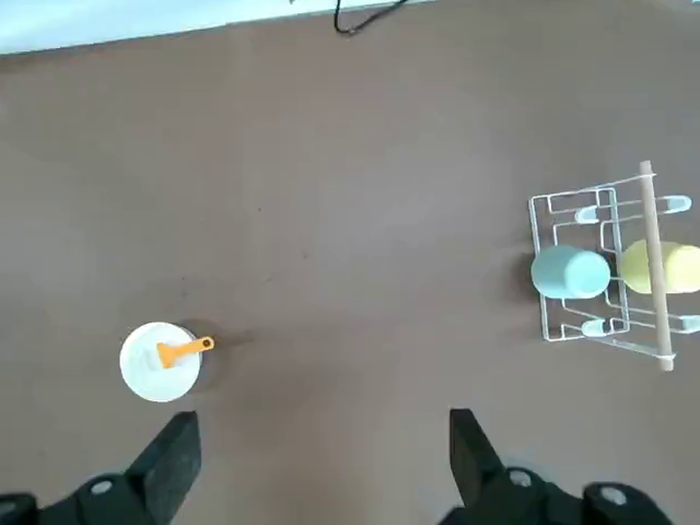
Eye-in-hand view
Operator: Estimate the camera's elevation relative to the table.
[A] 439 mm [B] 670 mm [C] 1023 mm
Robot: [B]
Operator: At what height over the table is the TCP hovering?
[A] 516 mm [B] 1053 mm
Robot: [A]
